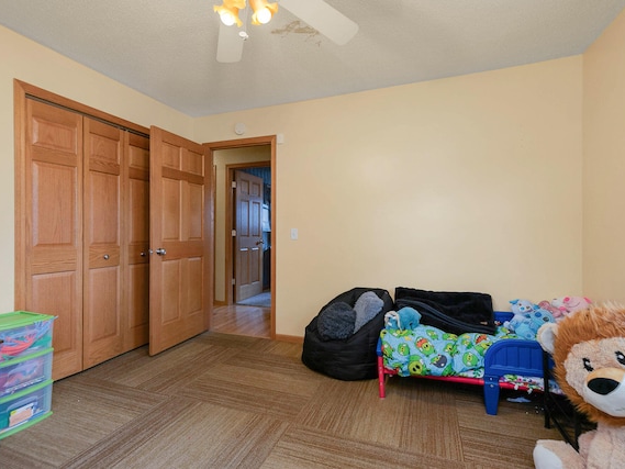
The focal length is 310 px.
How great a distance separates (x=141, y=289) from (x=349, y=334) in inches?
78.1

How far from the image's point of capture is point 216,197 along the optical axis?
15.6ft

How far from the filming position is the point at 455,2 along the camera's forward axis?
1.82 meters

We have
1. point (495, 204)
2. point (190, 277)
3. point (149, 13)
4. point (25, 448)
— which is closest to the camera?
point (25, 448)

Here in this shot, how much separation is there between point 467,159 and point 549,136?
1.92 ft

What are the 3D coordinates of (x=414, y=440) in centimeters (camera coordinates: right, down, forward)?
(54, 109, 167)

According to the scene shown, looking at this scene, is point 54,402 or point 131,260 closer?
point 54,402

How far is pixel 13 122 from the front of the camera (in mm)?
1986

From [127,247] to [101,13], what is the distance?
1.75 m

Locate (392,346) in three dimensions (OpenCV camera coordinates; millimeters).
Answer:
(531, 745, 2097)

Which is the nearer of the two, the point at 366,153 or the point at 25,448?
the point at 25,448

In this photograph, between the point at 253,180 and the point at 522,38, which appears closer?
the point at 522,38

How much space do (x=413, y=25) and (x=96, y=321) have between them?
3.18 meters

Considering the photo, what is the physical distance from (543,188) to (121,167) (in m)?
3.47

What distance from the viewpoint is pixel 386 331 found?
221 centimetres

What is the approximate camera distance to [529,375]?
1.88 metres

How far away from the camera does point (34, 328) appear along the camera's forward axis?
181 cm

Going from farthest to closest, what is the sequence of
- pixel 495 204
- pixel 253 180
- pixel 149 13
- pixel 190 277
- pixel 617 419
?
pixel 253 180, pixel 190 277, pixel 495 204, pixel 149 13, pixel 617 419

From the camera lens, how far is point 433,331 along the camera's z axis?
2213mm

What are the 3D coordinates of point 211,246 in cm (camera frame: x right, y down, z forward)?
(-113, 13, 347)

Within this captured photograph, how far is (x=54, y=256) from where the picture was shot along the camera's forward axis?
2205mm

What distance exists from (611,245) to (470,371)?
122cm

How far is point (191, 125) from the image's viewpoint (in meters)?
3.59
